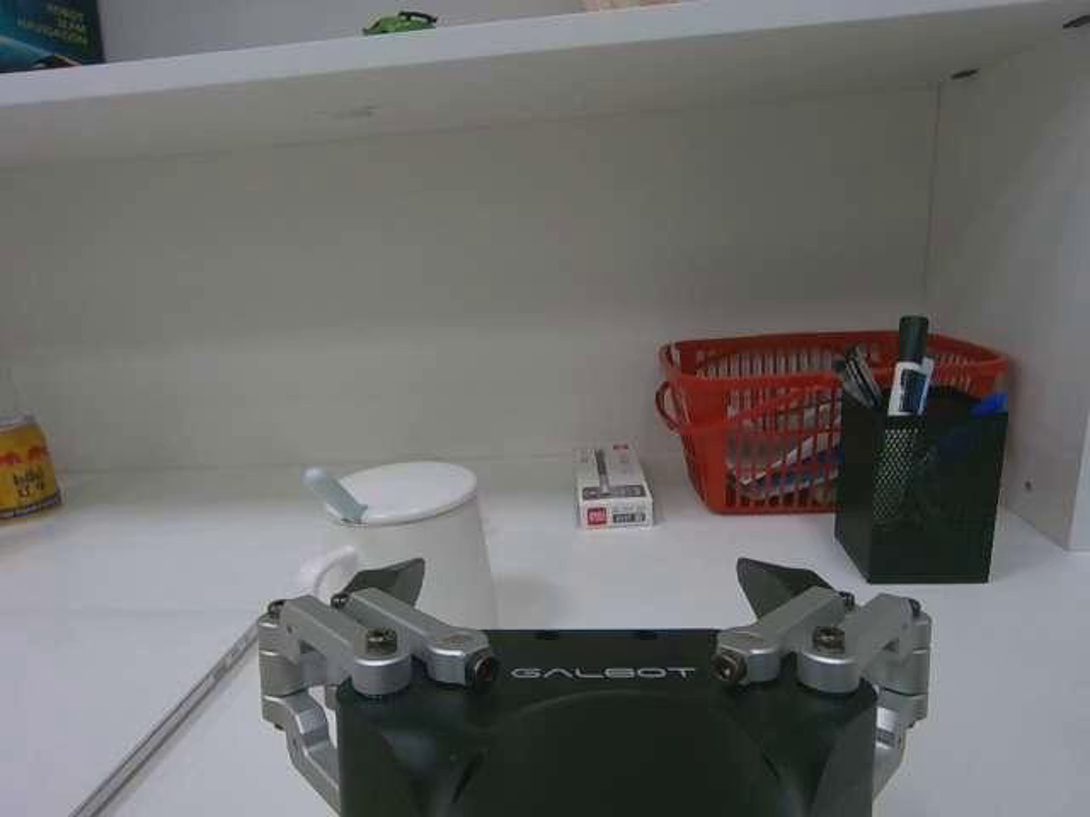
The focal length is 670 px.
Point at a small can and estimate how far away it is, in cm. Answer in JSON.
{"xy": [28, 480], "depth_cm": 61.4}
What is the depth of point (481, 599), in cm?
37.2
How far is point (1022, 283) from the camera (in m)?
0.477
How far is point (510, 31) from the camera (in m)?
0.382
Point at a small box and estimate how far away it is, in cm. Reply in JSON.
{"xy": [610, 484], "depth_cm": 55.5}
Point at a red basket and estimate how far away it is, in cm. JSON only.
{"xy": [755, 400], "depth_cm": 48.7}
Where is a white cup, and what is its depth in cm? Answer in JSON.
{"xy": [421, 511], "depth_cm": 33.8}
